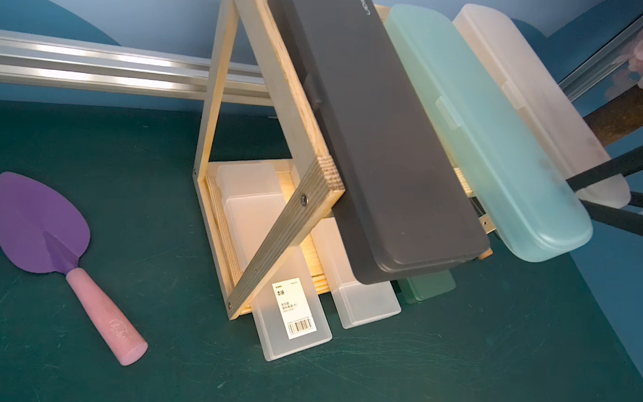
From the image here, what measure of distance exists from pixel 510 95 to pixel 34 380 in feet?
1.475

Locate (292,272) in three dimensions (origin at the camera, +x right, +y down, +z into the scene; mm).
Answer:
(-32, 71, 316)

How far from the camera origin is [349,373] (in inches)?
13.47

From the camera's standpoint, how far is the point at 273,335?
0.275 meters

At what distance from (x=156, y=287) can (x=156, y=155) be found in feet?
0.508

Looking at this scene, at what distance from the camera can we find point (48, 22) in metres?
0.297

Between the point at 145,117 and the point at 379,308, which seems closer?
the point at 379,308

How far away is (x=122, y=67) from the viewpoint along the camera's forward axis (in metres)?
0.301

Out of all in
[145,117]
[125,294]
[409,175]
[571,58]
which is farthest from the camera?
[571,58]

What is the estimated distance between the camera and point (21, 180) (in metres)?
0.267

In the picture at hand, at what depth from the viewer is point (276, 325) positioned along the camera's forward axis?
0.281m

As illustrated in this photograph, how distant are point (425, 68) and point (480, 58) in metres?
0.091

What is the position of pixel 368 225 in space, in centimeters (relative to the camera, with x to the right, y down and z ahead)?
(2.0, 1.1, 14.1)

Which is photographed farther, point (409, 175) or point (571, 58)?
point (571, 58)

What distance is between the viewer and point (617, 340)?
0.607 meters

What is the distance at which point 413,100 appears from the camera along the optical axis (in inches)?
7.46

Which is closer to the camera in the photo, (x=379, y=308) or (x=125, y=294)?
(x=125, y=294)

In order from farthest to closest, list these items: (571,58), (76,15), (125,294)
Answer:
(571,58), (76,15), (125,294)

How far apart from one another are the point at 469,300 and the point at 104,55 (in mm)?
543

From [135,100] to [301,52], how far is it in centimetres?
29.7

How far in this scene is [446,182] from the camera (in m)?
0.169

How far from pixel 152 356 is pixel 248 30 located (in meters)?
0.267

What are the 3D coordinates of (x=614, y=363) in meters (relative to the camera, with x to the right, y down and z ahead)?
(0.488, 0.260, 0.570)
